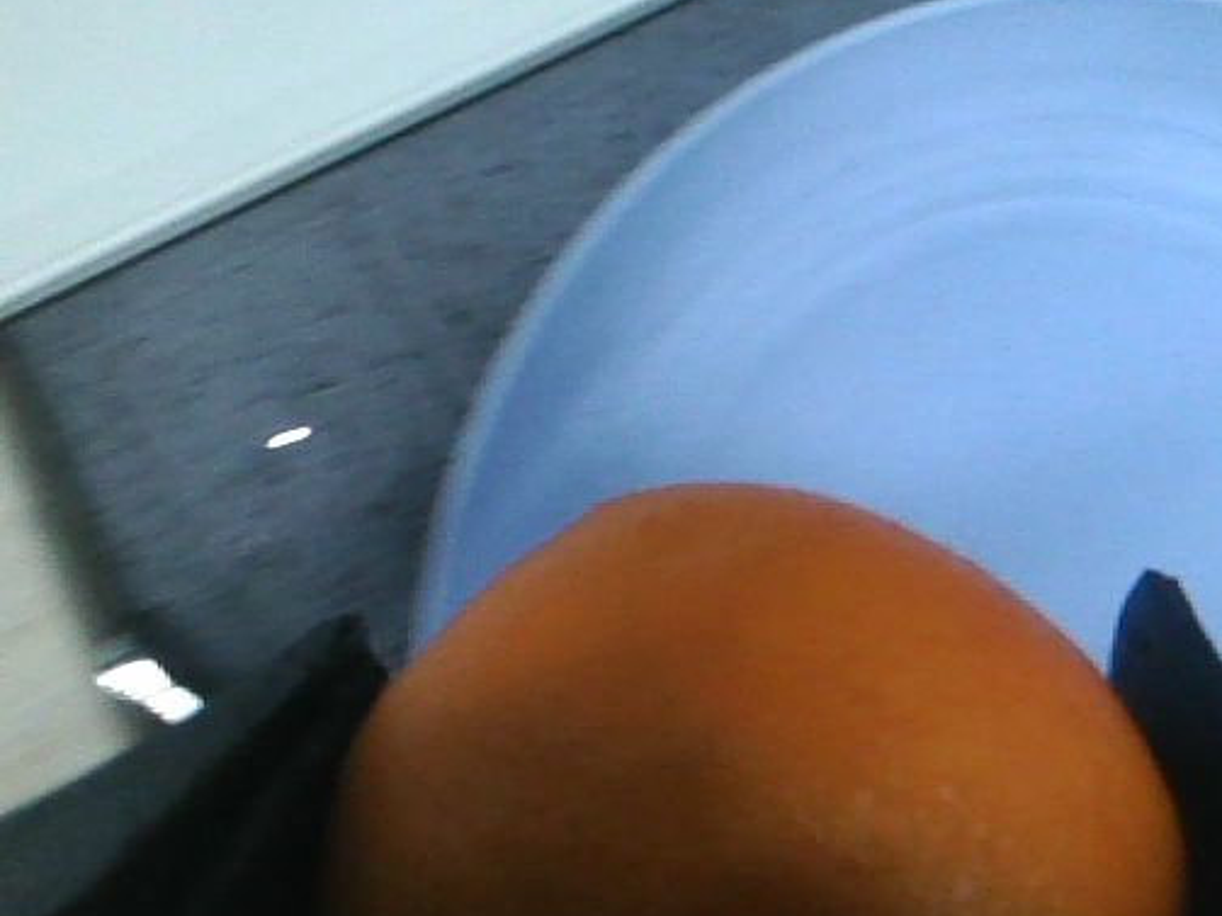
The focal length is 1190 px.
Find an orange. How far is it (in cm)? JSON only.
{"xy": [742, 725], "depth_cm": 8.1}
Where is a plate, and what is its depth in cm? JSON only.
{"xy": [1104, 280], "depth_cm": 23.6}
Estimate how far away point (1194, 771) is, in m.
0.10
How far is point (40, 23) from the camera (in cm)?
22.8
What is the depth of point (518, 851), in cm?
7.9
